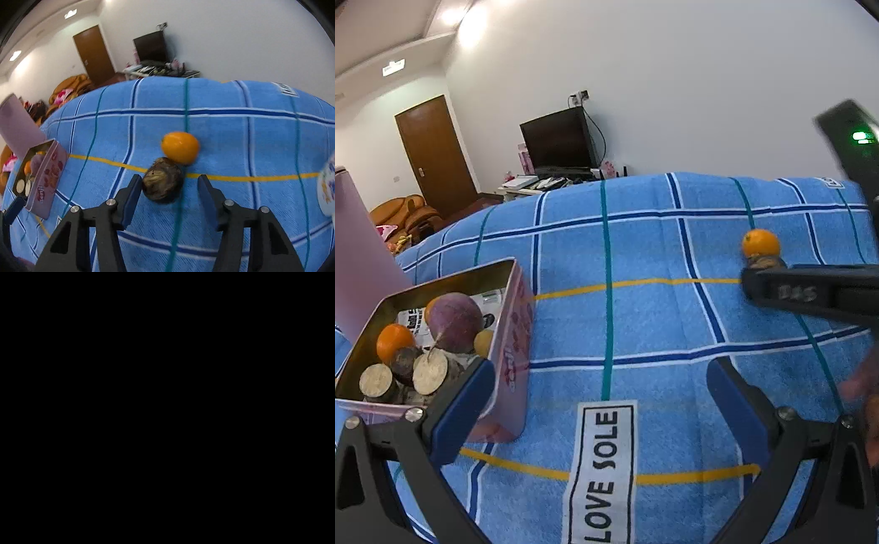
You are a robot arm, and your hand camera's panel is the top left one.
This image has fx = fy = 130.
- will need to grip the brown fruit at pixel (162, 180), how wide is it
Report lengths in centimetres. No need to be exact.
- 4 centimetres
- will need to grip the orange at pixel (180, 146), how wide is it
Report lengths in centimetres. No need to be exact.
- 4 centimetres
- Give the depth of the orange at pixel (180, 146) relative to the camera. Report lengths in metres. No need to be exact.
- 0.13 metres
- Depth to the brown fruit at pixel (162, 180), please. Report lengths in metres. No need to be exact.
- 0.11 metres
